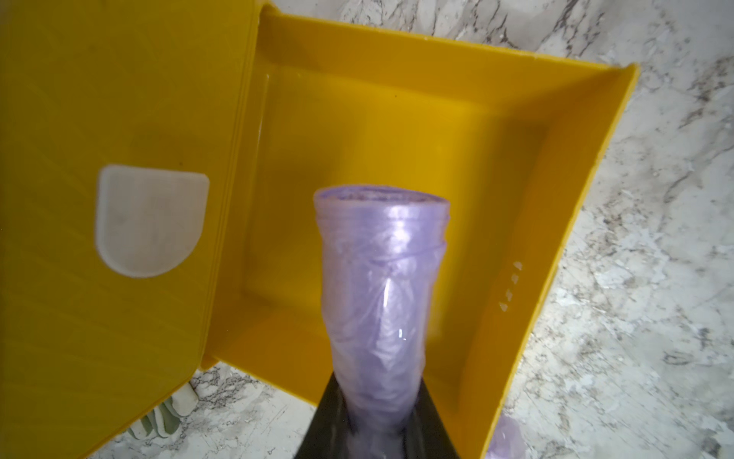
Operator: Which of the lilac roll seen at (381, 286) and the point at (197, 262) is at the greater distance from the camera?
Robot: The point at (197, 262).
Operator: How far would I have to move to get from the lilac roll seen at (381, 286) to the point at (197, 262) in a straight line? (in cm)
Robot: 11 centimeters.
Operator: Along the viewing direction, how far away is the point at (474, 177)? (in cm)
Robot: 16 centimeters.
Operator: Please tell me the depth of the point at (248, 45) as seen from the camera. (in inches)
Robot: 5 inches.
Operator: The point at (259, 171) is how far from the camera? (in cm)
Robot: 20 centimeters.
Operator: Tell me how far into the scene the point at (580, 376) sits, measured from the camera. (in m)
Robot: 0.16 meters.
